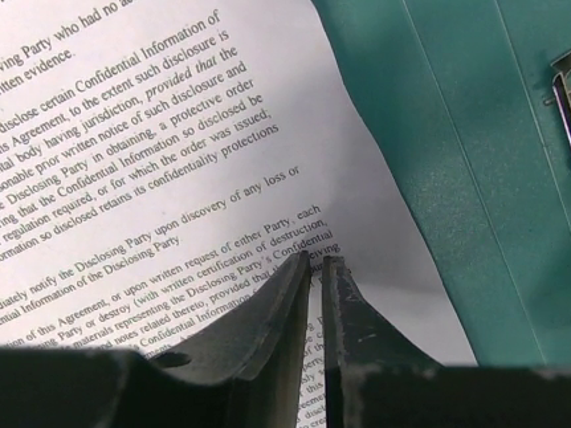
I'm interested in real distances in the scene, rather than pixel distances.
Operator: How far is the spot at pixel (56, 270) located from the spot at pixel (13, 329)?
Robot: 2.6cm.
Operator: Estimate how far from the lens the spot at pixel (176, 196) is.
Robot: 14.1cm.
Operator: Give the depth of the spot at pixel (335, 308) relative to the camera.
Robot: 10.1cm.
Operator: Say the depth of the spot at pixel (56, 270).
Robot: 15.4cm.
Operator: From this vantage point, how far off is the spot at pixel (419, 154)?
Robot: 13.5cm.
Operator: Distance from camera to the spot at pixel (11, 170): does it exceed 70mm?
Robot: Yes.
